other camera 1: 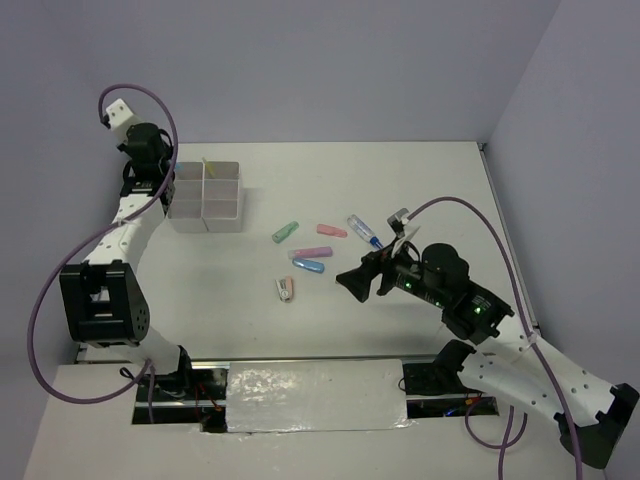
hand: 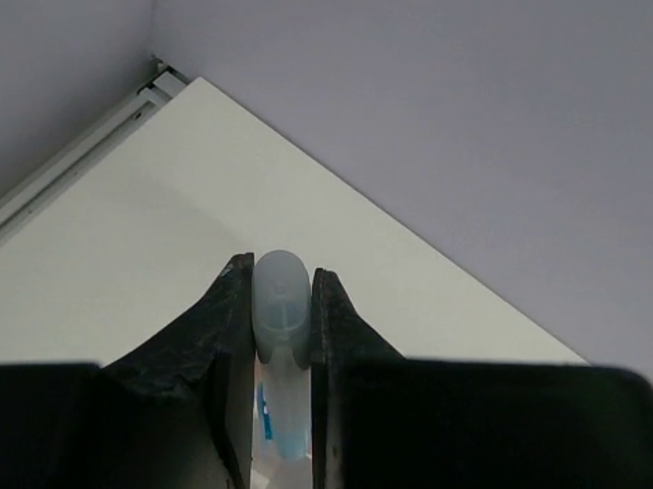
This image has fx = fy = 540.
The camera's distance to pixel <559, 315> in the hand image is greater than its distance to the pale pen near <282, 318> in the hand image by 37.8 centimeters.
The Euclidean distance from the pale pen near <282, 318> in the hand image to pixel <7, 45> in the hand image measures 32.2 centimeters.
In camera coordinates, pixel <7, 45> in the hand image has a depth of 32.9 centimeters.
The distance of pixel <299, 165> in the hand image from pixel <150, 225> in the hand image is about 14.9 centimeters.
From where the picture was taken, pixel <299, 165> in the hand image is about 49.9 centimeters away.
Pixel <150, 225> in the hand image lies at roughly 42.2 centimeters from the camera.
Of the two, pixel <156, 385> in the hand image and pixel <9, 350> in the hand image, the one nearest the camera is pixel <156, 385> in the hand image.
